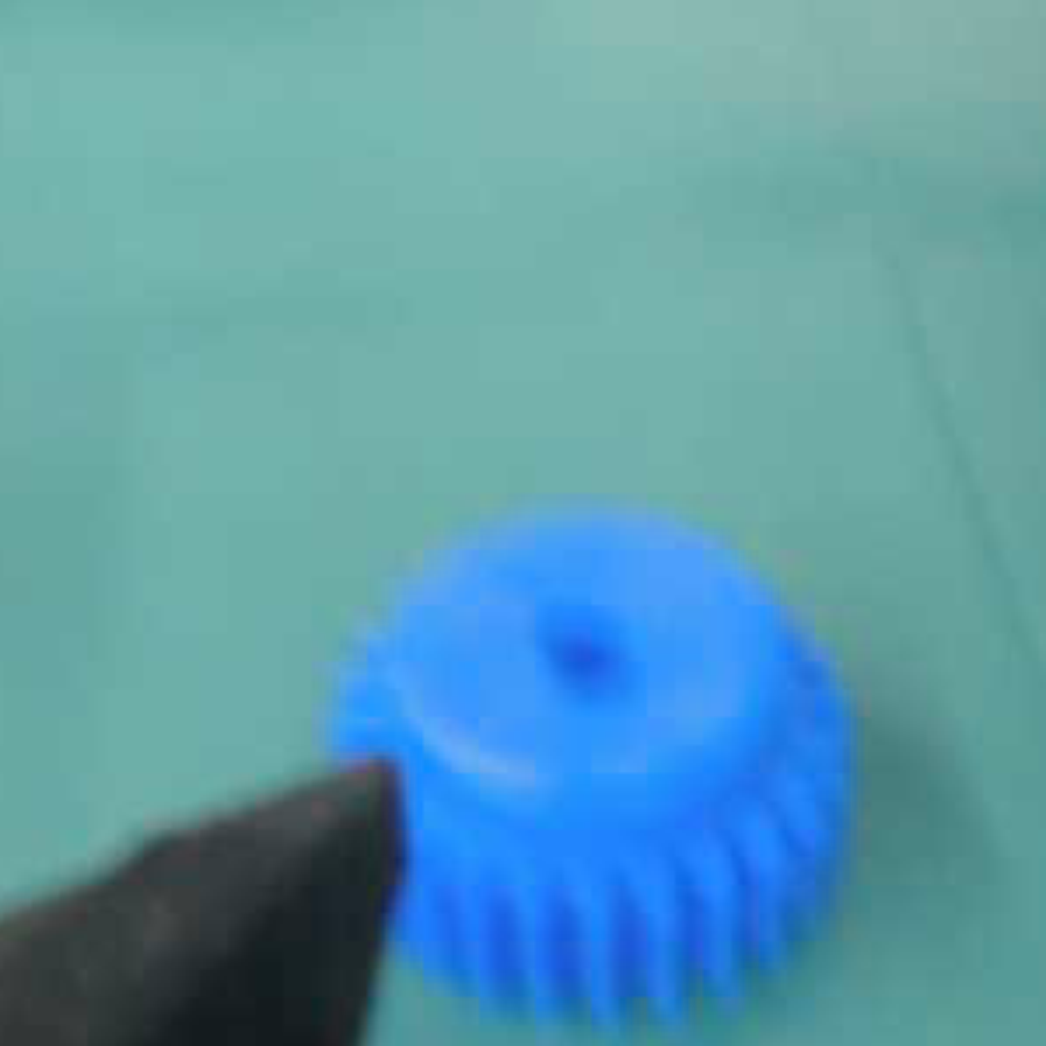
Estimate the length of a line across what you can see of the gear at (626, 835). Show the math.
True size ≈ 8.0 cm
Edge pixels: (528, 523), (681, 1010)
Size in pixels = √((681 − 528)² + (1010 − 523)²) = 510 px
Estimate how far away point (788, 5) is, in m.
0.548
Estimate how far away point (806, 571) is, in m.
0.415
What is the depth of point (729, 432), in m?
0.441
